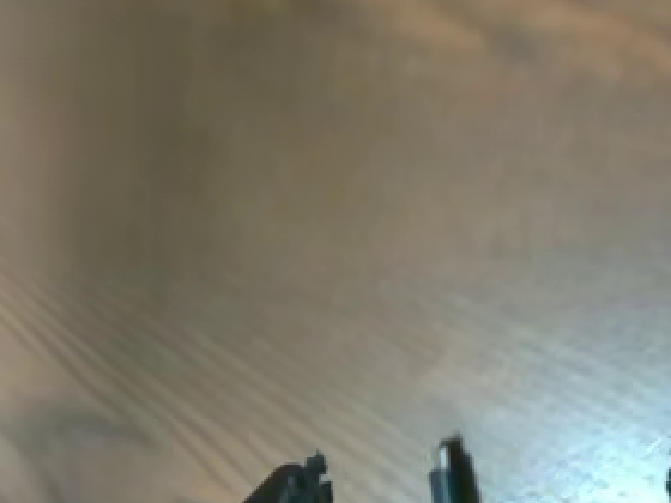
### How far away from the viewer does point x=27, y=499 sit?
I'd estimate 38.7 centimeters.

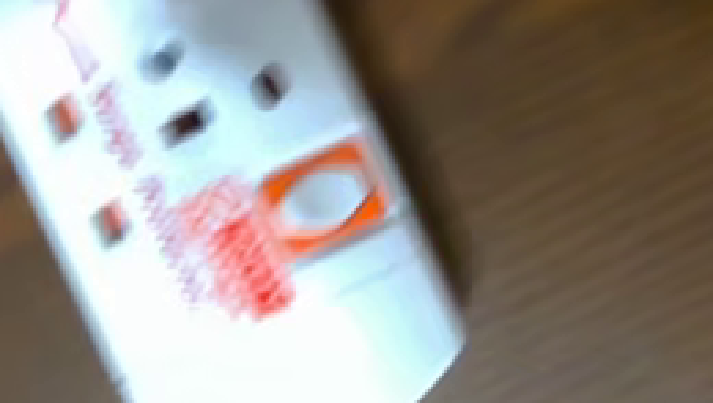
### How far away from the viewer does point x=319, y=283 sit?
I'd estimate 16.6 centimeters.

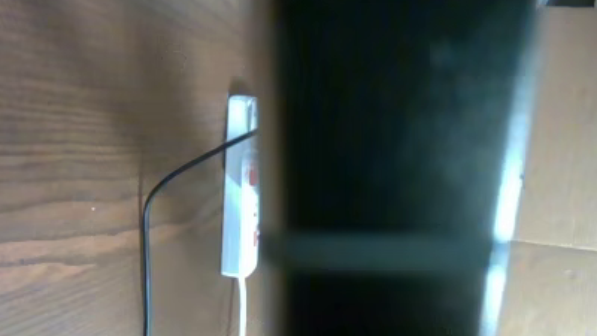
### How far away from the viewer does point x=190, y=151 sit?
I'd estimate 47.8 centimeters.

